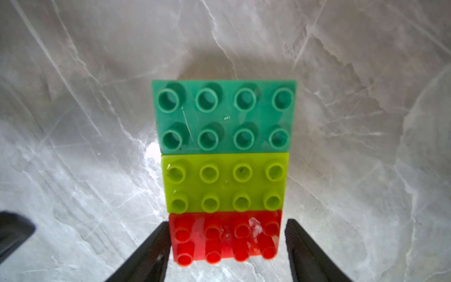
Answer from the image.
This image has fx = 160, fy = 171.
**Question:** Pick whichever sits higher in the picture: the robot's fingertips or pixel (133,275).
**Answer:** The robot's fingertips

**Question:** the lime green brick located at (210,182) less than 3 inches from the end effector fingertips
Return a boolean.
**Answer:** True

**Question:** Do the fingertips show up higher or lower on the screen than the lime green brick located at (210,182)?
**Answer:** Lower

